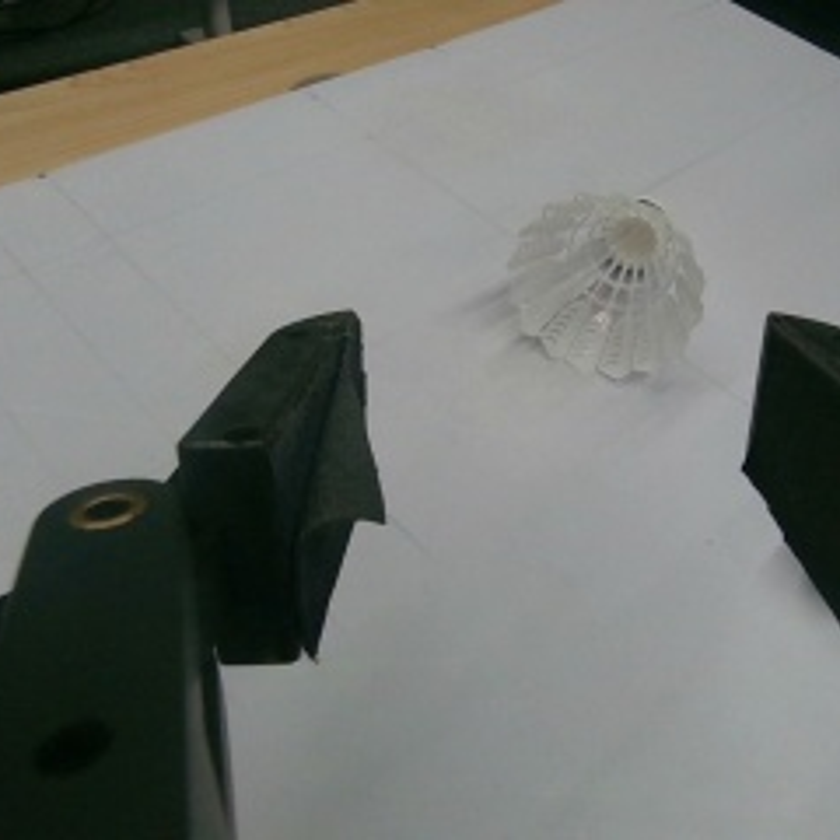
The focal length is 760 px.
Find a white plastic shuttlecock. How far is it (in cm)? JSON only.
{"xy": [610, 236], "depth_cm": 25.1}
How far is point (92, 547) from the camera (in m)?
0.069
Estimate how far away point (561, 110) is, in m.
0.376
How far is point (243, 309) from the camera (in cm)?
26.0
